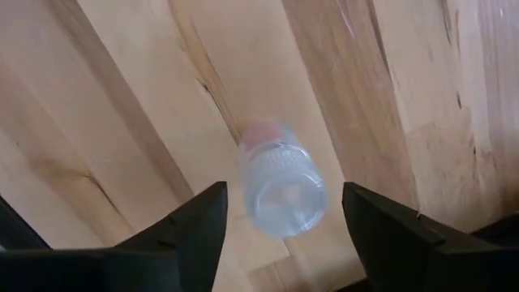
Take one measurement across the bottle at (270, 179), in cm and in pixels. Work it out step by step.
Real span ~ 2.8 cm
Edges: (244, 182), (319, 174)
Apparent span = sqrt((319 - 244)**2 + (182 - 174)**2) = 75 px
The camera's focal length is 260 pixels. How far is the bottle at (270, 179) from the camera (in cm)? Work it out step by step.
Depth = focal length * real span / apparent span = 260 * 2.8 / 75 = 9.7 cm
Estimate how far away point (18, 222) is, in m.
0.155
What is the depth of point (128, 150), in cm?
14.7
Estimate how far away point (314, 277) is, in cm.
18.9
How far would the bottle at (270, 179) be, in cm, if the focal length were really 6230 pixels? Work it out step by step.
Depth = focal length * real span / apparent span = 6230 * 2.8 / 75 = 232.6 cm
